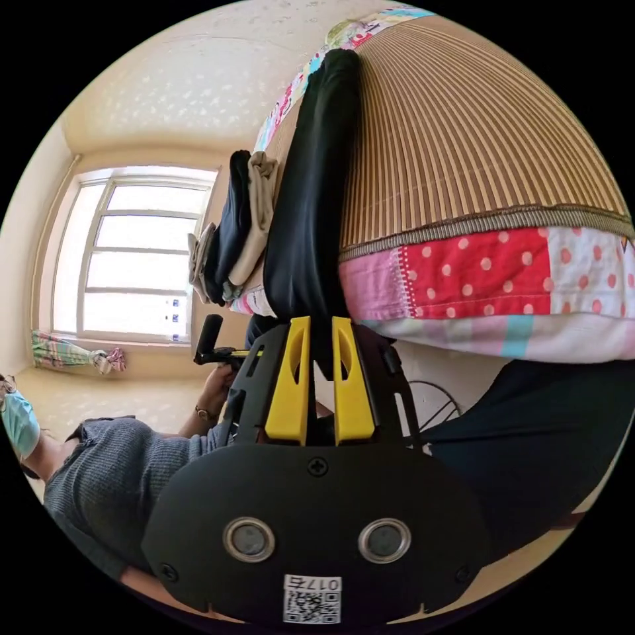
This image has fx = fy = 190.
Q1. How much distance separates the camera from the spot at 364,173?
a. 15 cm
b. 9 cm
A1. a.

Q2. What's the length of the vector from the spot at 374,301 to the spot at 418,303?
a. 4 cm
b. 8 cm
A2. a.

Q3. What's the depth to the spot at 418,303?
a. 13 cm
b. 18 cm
A3. a.

Q4. Of the spot at 204,188 and the spot at 374,301, which lies nearer to the camera?
a. the spot at 374,301
b. the spot at 204,188
A4. a.

Q5. Camera distance of the spot at 181,348?
a. 31 cm
b. 141 cm
c. 67 cm
d. 15 cm
A5. b.

